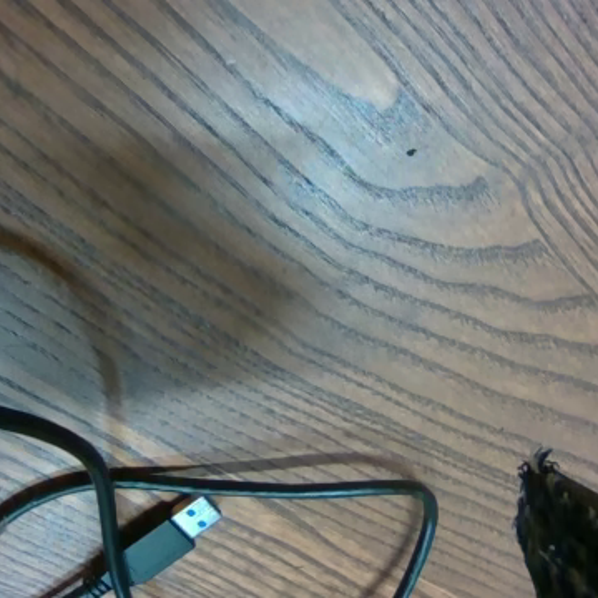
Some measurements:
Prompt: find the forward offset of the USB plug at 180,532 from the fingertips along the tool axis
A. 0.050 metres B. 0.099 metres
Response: A.

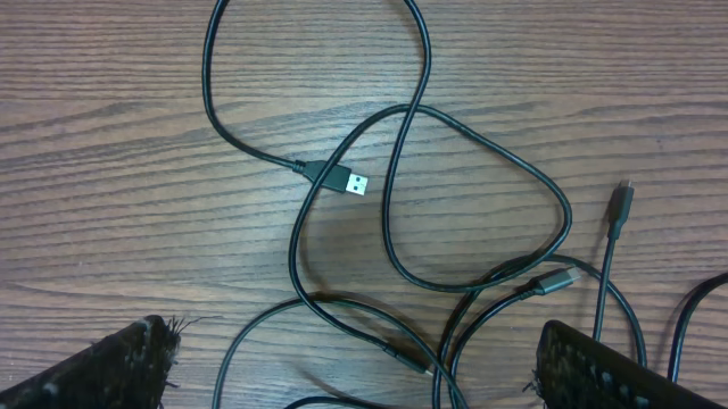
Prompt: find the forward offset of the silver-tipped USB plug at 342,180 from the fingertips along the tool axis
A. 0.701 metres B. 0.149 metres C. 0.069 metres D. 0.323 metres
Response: B.

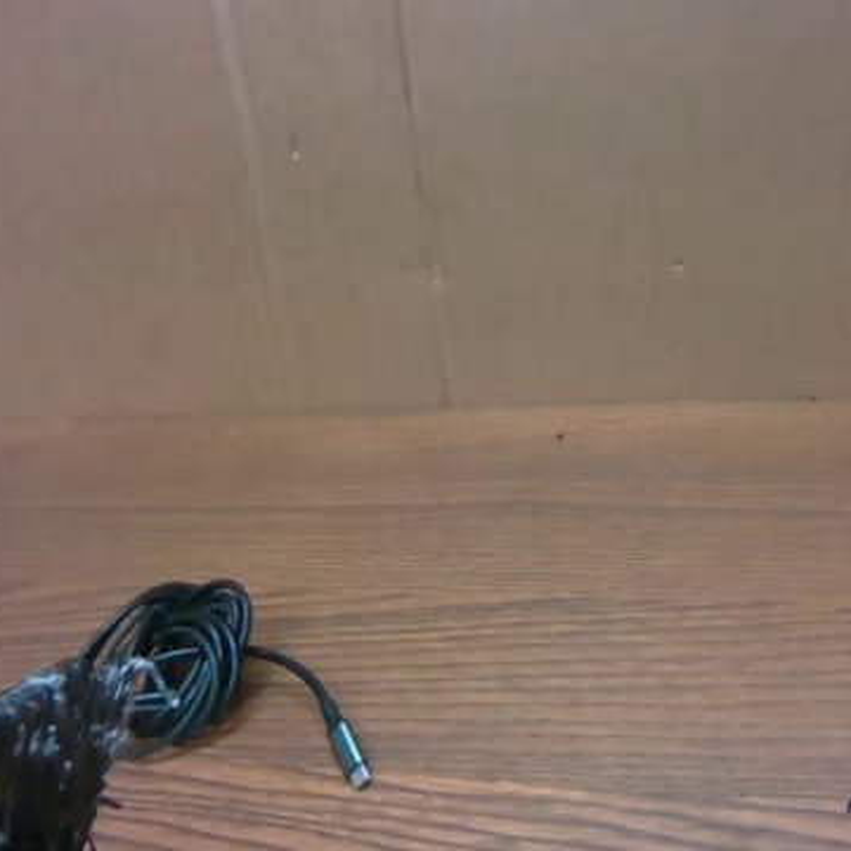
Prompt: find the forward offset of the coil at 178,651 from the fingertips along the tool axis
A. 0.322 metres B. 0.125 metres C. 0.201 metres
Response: C.

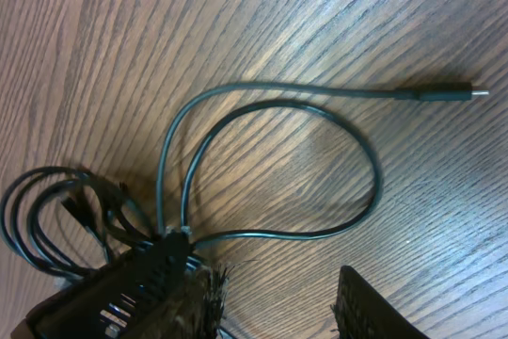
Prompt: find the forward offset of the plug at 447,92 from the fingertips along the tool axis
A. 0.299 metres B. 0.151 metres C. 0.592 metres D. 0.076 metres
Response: D.

